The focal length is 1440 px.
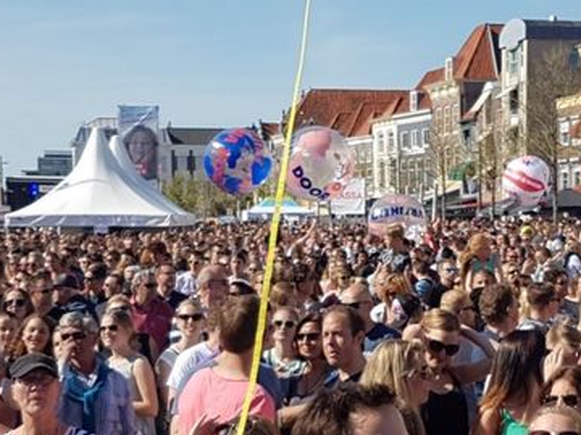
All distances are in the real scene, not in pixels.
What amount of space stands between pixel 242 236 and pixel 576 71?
49.3 m

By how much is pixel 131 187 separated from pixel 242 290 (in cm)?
1891

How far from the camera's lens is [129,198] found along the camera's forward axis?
28.8m

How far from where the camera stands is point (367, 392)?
11.8ft

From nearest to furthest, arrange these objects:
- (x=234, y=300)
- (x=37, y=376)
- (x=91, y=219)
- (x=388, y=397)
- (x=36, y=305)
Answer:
(x=388, y=397) < (x=37, y=376) < (x=234, y=300) < (x=36, y=305) < (x=91, y=219)

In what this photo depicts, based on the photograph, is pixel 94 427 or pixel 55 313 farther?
pixel 55 313

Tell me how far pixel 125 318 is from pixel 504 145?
60.2 m

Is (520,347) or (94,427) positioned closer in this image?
(520,347)

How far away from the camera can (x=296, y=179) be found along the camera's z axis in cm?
2561

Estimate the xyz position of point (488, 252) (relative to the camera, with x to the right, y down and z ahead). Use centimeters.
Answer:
(216, 38, 1564)

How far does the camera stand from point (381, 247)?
22801mm

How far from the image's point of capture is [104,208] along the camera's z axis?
2815 centimetres

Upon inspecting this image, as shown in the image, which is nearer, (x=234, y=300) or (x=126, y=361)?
(x=234, y=300)

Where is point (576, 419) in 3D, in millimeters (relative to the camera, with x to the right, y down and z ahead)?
(808, 570, 4009)

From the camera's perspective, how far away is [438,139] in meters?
69.7

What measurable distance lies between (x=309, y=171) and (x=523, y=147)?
3693 cm

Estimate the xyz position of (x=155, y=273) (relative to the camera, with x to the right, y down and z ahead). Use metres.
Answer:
(-1.24, 0.52, 13.26)

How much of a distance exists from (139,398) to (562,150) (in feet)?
211

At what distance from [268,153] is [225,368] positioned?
22081 mm

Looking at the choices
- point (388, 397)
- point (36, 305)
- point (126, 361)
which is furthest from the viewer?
point (36, 305)

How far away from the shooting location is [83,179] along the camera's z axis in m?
29.1

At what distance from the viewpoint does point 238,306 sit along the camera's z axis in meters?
6.32

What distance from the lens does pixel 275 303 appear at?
9.18 metres
